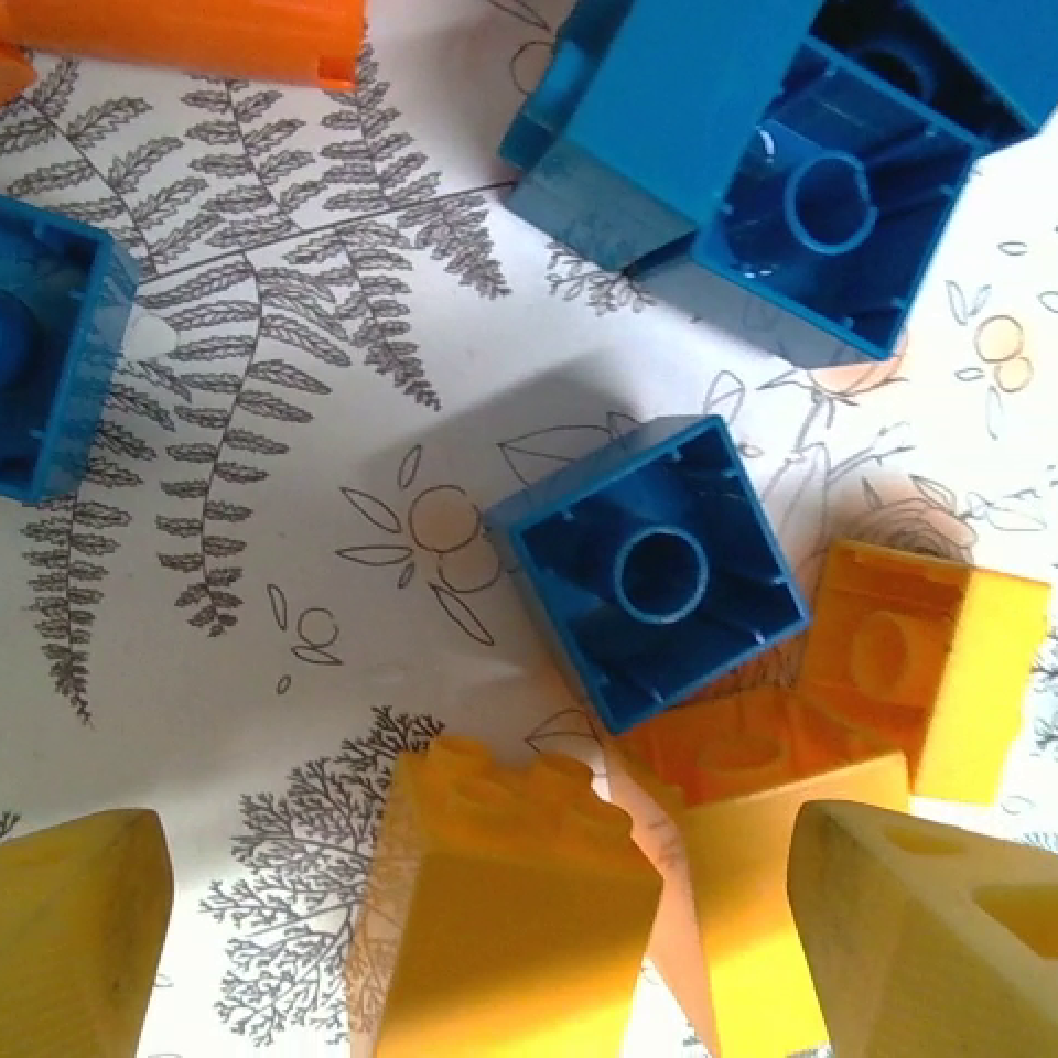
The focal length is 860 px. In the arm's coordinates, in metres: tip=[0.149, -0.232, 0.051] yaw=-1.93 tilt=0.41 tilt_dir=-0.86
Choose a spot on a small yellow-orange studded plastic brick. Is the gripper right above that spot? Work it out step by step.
Small yellow-orange studded plastic brick: at (501, 913)
Where the gripper would land: (455, 794)
Error right in the image ≈ 0.005 m
Error up in the image ≈ -0.013 m
Image right, in the arm's axes = (cos(yaw), sin(yaw)) = (cos(-1.93), sin(-1.93)) = (-0.352, -0.936)
Image up, in the arm's axes = (-sin(yaw), cos(yaw)) = (0.936, -0.352)
Move = error right · image right + error up · image up = 0.005 · (-0.352, -0.936) + (-0.013) · (0.936, -0.352) = (-0.014, 0.000) m
Target = tip + move = (0.149, -0.232) + (-0.014, 0.000) = (0.135, -0.232) m
Length of the move = √((-0.014)² + 0.000²) = 0.014 m
Lined up (within 0.02 m)? 0.014 < 0.02, so yes
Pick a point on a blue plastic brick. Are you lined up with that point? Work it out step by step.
Blue plastic brick: at (655, 574)
Where the gripper would land: (455, 794)
Error right in the image ≈ 0.030 m
Error up in the image ≈ 0.025 m
Image right, in the arm's axes = (cos(yaw), sin(yaw)) = (cos(-1.93), sin(-1.93)) = (-0.352, -0.936)
Image up, in the arm's axes = (-sin(yaw), cos(yaw)) = (0.936, -0.352)
Move = error right · image right + error up · image up = 0.030 · (-0.352, -0.936) + 0.025 · (0.936, -0.352) = (0.013, -0.037) m
Target = tip + move = (0.149, -0.232) + (0.013, -0.037) = (0.162, -0.269) m
Length of the move = √(0.013² + (-0.037)²) = 0.039 m
Lined up (within 0.02 m)? 0.039 ≥ 0.02, so no
